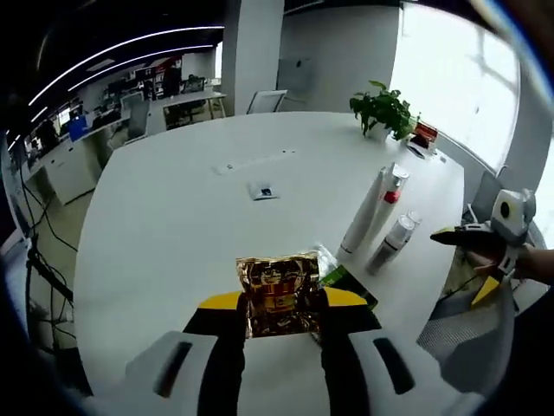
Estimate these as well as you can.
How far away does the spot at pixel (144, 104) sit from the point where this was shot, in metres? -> Roughly 1.291 metres from the viewpoint.
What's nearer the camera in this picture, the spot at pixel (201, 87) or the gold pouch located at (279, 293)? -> It looks like the gold pouch located at (279, 293) is nearer.
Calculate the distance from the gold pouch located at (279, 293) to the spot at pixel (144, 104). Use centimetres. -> I'd say 217.5 centimetres.
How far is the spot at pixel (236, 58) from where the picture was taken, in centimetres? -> The camera is 191.5 centimetres from the spot at pixel (236, 58).
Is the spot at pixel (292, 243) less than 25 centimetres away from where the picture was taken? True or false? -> False.
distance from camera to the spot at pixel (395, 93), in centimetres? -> The spot at pixel (395, 93) sits about 77.1 centimetres away.
